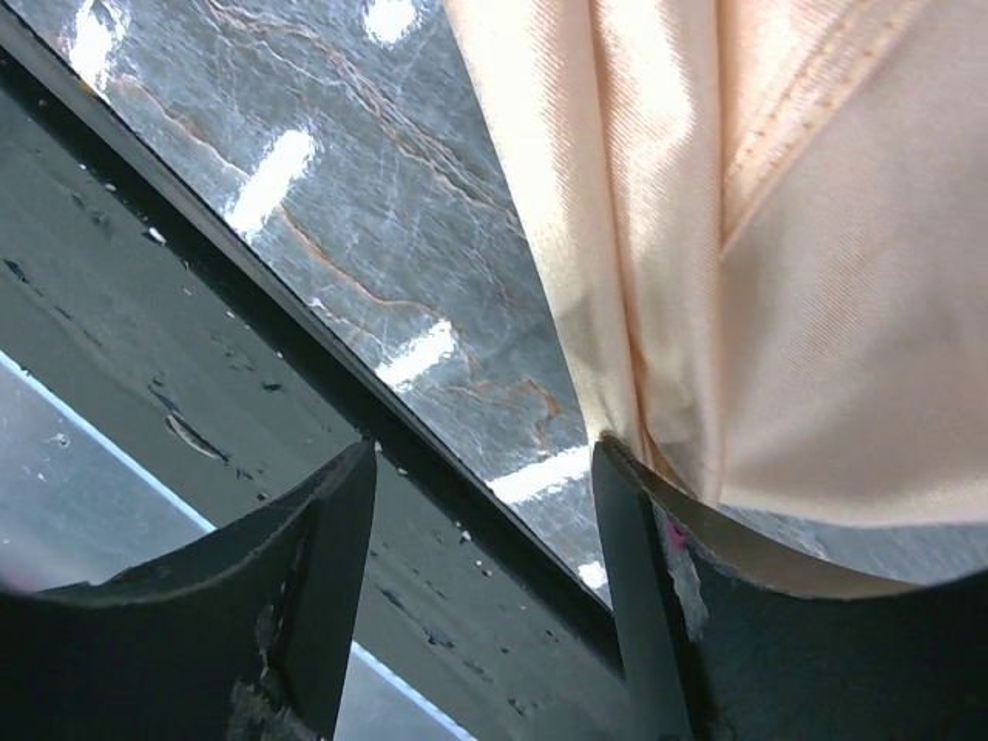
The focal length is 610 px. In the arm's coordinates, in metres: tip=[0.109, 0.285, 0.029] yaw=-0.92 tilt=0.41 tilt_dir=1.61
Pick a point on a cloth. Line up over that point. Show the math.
Cloth: at (749, 178)
Going straight down, the gripper lands at: (509, 405)
Gap right in the picture ≈ 0.046 m
Gap up in the picture ≈ 0.070 m
Picture right, in the arm's axes = (cos(yaw), sin(yaw)) = (cos(-0.92), sin(-0.92)) = (0.606, -0.796)
Picture up, in the arm's axes = (-sin(yaw), cos(yaw)) = (0.796, 0.606)
Move = gap right × picture right + gap up × picture up = 0.046 × (0.606, -0.796) + 0.070 × (0.796, 0.606) = (0.084, 0.006) m
Target = tip + move = (0.109, 0.285) + (0.084, 0.006) = (0.193, 0.291) m
Length of the move = √(0.084² + 0.006²) = 0.084 m
Lined up already (within 0.02 m)? 0.084 ≥ 0.02, so no
